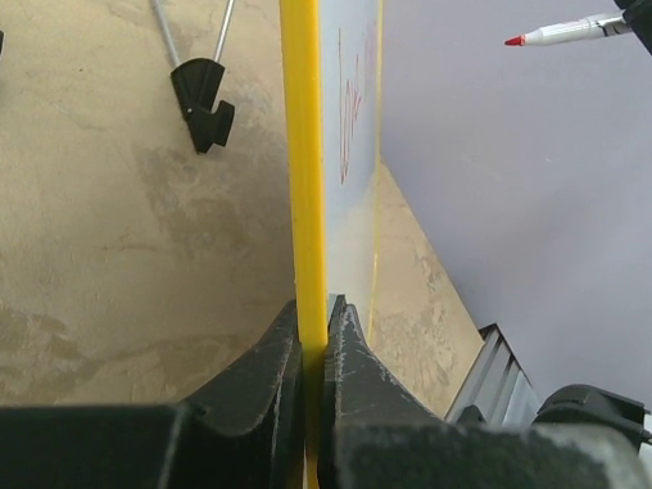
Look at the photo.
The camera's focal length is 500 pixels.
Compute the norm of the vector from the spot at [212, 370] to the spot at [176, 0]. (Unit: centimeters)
33 centimeters
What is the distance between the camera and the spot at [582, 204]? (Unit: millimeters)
587 millimeters
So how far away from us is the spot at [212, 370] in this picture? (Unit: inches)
11 inches
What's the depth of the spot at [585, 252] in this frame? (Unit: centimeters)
60 centimeters
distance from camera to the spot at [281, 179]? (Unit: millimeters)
433 millimeters
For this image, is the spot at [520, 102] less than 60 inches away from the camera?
yes
